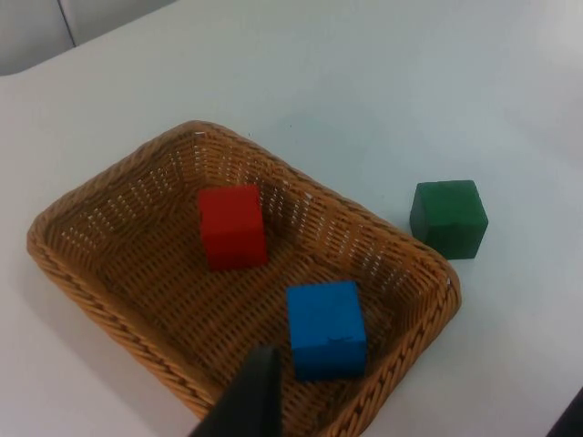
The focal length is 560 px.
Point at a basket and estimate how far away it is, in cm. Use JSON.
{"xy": [109, 273], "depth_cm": 46.9}
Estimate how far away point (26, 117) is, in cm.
61.7
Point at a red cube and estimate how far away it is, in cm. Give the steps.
Pixel: (232, 226)
Edges: (227, 186), (237, 269)
Size in pixels = sqrt((237 - 227)^2 + (269 - 186)^2) = 84 px
Actual size: about 6.9 cm
Depth = focal length * actual size / size in pixels = 560 * 6.9 / 84 = 46.0 cm
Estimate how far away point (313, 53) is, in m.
0.693
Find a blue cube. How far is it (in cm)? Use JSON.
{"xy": [326, 328], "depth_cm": 37.6}
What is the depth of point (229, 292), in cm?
45.7
